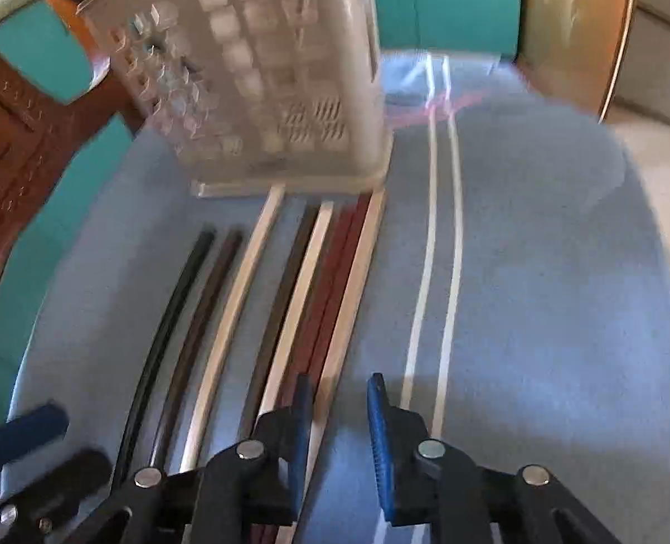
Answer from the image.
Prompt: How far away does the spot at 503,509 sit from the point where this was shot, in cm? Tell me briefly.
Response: Depth: 5.8 cm.

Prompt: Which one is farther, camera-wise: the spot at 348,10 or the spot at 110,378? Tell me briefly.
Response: It would be the spot at 110,378.

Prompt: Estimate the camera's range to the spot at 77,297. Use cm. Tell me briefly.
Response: Depth: 16.9 cm.

